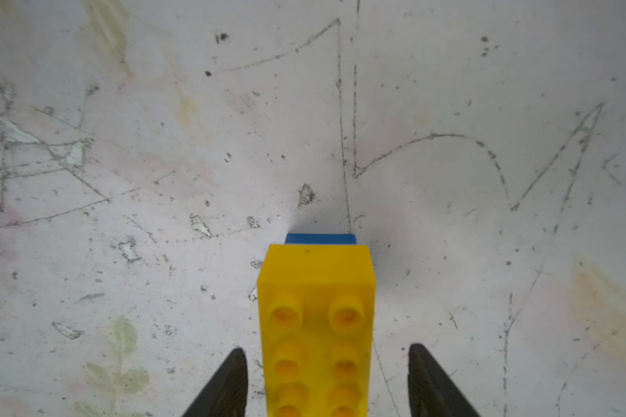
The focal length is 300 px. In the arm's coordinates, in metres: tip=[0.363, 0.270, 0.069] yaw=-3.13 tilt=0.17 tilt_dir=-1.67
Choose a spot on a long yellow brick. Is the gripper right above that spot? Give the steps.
Long yellow brick: pixel (320, 275)
Where the gripper would land: (325, 366)
Offset right in the image ≈ -0.002 m
Offset up in the image ≈ 0.033 m
Image right, in the arm's axes = (cos(yaw), sin(yaw)) = (cos(-3.13), sin(-3.13)) = (-1.000, -0.012)
Image up, in the arm's axes = (-sin(yaw), cos(yaw)) = (0.012, -1.000)
Move = offset right · image right + offset up · image up = -0.002 · (-1.000, -0.012) + 0.033 · (0.012, -1.000) = (0.002, -0.033) m
Goal = tip + move = (0.363, 0.270) + (0.002, -0.033) = (0.365, 0.237) m
Distance to move = √(0.002² + (-0.033)²) = 0.033 m
Lined up (within 0.02 m)? 0.033 ≥ 0.02, so no
